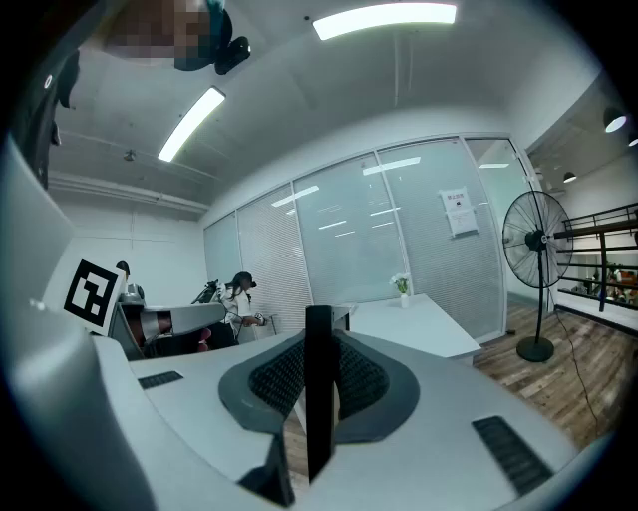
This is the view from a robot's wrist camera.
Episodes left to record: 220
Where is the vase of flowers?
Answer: The vase of flowers is on a white table in front of the glass panels.
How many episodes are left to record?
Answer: There are 220 episodes left to record.
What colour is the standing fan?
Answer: Black
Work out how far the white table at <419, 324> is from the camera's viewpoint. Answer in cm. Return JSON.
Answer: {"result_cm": 75}
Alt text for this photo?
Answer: A fisheye view of a bright office with white tables, frosted glass panels and a standing fan.
